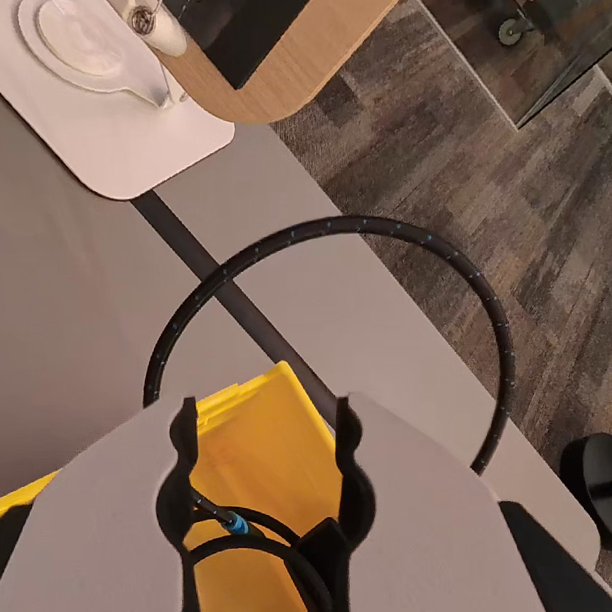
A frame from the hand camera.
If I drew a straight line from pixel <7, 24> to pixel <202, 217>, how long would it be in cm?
18.0
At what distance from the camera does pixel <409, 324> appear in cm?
54.4
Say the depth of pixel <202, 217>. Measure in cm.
45.9
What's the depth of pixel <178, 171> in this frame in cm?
46.2
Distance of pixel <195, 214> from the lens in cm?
45.6
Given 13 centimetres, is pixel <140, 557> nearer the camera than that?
Yes.
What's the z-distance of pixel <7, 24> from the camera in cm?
43.5
